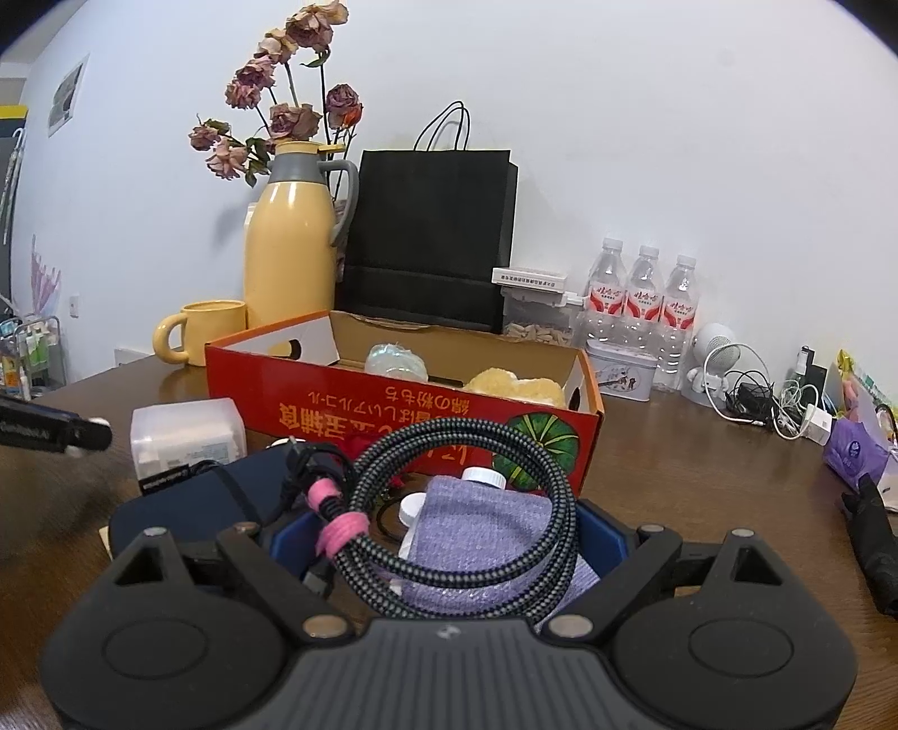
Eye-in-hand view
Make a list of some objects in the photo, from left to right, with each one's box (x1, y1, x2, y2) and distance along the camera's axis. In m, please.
clear plastic container: [130, 398, 246, 480]; 0.231 m
yellow mug: [153, 300, 247, 366]; 0.469 m
dried rose: [189, 124, 221, 151]; 0.567 m
red cardboard box: [205, 312, 603, 494]; 0.302 m
dried rose: [206, 139, 248, 179]; 0.522 m
dried rose: [225, 79, 261, 109]; 0.508 m
dried rose: [235, 56, 275, 88]; 0.433 m
yellow thermos jug: [244, 142, 359, 328]; 0.505 m
dried rose: [269, 103, 322, 140]; 0.504 m
black paper bag: [336, 150, 517, 332]; 0.598 m
clear plastic container: [364, 343, 428, 383]; 0.399 m
purple cloth: [402, 476, 599, 614]; 0.211 m
plastic water bottle: [585, 238, 627, 342]; 0.606 m
plastic water bottle: [618, 245, 663, 355]; 0.592 m
plastic water bottle: [653, 255, 698, 391]; 0.578 m
small white fan: [681, 323, 741, 407]; 0.590 m

